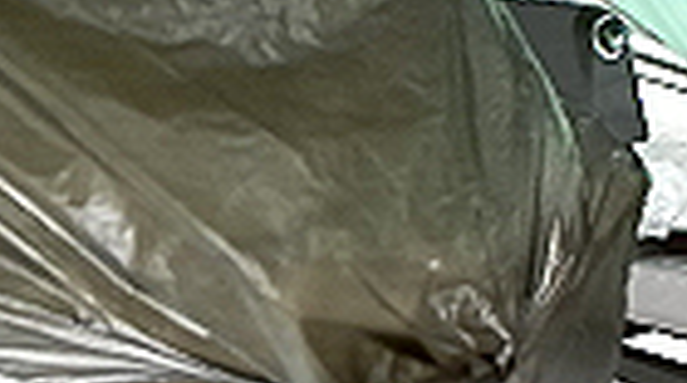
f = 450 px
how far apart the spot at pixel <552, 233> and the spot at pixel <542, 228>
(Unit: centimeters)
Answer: approximately 0.4 centimeters
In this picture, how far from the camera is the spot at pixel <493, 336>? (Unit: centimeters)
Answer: approximately 13.6 centimeters
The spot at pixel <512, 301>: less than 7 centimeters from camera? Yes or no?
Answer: no
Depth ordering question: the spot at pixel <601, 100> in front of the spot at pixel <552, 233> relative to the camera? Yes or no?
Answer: no
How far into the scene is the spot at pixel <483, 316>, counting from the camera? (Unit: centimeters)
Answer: approximately 13.6 centimeters
